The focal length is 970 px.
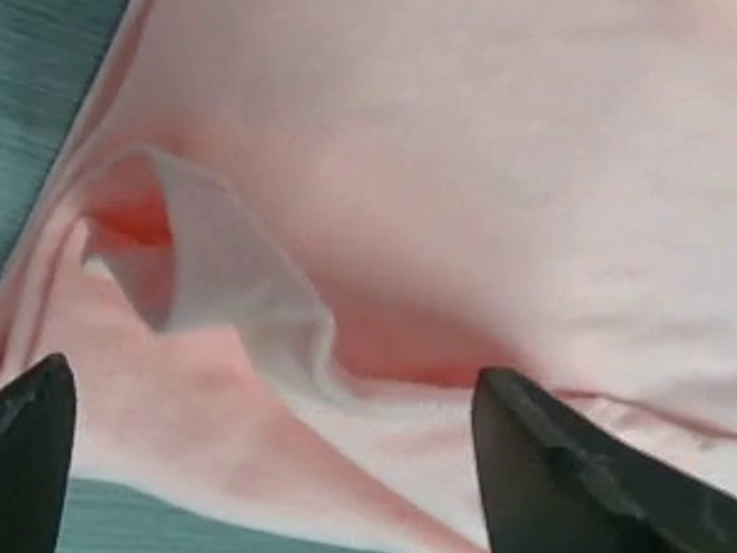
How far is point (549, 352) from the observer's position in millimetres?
266

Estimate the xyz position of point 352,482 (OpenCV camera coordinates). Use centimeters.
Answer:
(-0.4, 5.2, 24.4)

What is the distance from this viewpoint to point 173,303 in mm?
176

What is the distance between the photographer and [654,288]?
269mm

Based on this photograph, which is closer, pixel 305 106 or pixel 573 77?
pixel 305 106

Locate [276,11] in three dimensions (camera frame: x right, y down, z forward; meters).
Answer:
(-0.018, -0.050, 0.182)

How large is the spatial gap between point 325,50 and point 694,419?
186 millimetres

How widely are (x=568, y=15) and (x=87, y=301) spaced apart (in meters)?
0.12

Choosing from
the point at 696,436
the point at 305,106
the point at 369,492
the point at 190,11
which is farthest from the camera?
the point at 696,436

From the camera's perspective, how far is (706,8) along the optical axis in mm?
224

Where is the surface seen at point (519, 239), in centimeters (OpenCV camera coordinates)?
(3.6, -0.9, 23.9)

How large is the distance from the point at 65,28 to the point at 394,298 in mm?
101

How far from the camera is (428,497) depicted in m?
0.25

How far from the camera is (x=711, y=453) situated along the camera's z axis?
1.047 ft

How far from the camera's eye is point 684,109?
0.782 ft

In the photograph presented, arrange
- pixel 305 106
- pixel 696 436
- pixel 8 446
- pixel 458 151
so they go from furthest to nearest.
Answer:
pixel 696 436 → pixel 458 151 → pixel 305 106 → pixel 8 446

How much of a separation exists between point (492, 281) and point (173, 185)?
0.308 feet

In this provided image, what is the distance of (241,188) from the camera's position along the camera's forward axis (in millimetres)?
199

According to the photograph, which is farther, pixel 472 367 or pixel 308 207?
pixel 472 367

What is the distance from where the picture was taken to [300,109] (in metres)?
0.20

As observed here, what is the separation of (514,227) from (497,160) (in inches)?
0.81

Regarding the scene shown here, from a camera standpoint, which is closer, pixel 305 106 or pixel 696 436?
pixel 305 106

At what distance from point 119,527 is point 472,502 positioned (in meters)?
0.09
